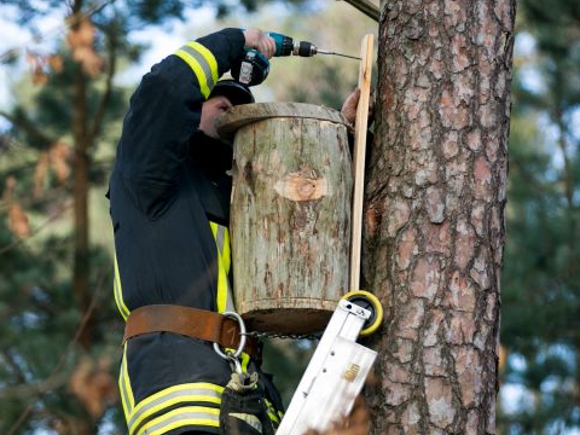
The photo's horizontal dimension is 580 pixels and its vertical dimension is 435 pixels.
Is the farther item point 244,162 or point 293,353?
point 293,353

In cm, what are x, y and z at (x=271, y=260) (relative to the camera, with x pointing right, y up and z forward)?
(-6, -13, 819)

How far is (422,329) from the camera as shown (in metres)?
7.79

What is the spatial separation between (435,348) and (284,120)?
0.98m

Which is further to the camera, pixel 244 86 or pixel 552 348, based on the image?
pixel 552 348

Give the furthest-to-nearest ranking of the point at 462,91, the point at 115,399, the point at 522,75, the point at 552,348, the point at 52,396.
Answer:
1. the point at 522,75
2. the point at 552,348
3. the point at 52,396
4. the point at 462,91
5. the point at 115,399

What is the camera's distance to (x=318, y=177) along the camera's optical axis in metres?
8.21

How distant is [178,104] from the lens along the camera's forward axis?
8594 mm

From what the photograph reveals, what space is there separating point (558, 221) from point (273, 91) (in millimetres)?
7762

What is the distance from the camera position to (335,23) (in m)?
31.1

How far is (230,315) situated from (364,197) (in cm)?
62

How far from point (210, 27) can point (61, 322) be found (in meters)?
11.5

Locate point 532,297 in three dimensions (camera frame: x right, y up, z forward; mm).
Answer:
(1858, -616, 20478)

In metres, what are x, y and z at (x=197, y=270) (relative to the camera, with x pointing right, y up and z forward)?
(-0.30, -0.17, 8.68)

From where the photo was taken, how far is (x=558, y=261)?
20.7 metres

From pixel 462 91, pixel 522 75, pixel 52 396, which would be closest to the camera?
pixel 462 91

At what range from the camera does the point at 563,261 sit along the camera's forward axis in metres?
20.7

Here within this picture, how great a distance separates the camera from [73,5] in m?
18.2

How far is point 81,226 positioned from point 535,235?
4.07 metres

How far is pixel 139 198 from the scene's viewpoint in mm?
8828

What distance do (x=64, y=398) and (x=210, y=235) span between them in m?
9.23

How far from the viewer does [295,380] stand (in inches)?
744

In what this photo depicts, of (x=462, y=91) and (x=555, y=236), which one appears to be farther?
(x=555, y=236)
